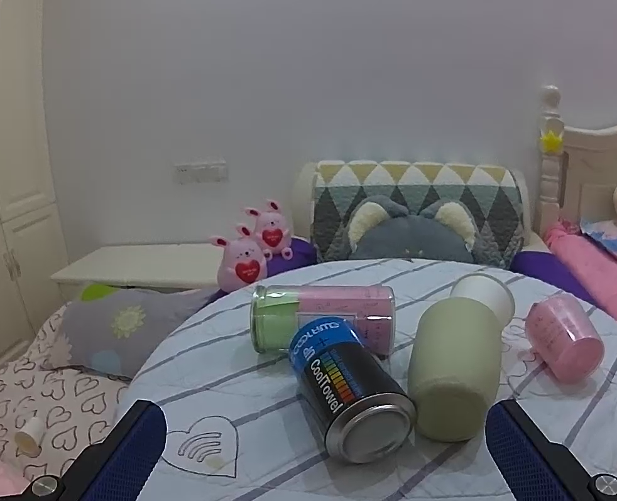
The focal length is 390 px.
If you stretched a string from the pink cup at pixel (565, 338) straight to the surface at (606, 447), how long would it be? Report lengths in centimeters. 10.6 cm
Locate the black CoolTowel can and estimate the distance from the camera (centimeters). (351, 390), 22.6 cm
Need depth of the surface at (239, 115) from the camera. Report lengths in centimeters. 136.7 cm
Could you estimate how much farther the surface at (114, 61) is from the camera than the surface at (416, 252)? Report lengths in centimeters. 41.7 cm
